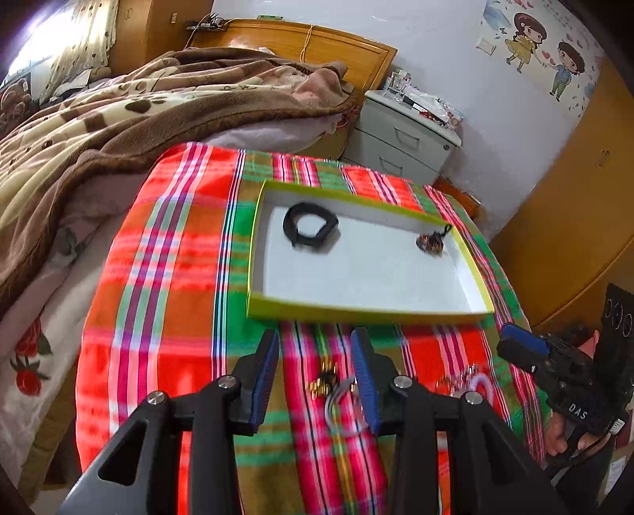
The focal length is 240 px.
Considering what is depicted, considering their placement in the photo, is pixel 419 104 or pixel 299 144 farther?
pixel 419 104

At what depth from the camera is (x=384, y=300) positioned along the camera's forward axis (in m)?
0.24

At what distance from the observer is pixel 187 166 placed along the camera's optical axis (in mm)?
277

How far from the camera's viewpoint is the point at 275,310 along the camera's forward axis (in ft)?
0.60

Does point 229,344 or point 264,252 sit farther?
point 264,252

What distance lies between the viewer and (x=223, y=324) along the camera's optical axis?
17.9cm

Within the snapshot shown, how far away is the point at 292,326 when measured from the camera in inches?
7.77

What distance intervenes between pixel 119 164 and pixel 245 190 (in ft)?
0.75

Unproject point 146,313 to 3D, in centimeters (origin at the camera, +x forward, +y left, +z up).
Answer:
(16.0, 13.4, -3.3)

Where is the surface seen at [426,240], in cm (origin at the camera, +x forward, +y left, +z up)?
(30.8, -15.5, 4.4)

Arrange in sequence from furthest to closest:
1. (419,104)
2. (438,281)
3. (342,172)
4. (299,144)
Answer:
(419,104), (299,144), (342,172), (438,281)

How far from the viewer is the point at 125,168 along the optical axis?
273 millimetres

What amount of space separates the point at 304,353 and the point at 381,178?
337mm

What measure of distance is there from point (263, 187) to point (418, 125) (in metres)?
0.79

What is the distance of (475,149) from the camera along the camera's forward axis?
3.283ft

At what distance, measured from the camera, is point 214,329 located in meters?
0.17

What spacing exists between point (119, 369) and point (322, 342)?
0.545 feet

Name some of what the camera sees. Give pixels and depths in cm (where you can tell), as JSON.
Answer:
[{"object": "red-and-green plaid tablecloth", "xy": [166, 277], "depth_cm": 18.5}, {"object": "brown paw-print blanket", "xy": [118, 118]}, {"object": "black band", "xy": [311, 226]}, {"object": "shallow lime-edged box", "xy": [368, 312], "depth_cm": 19.0}]
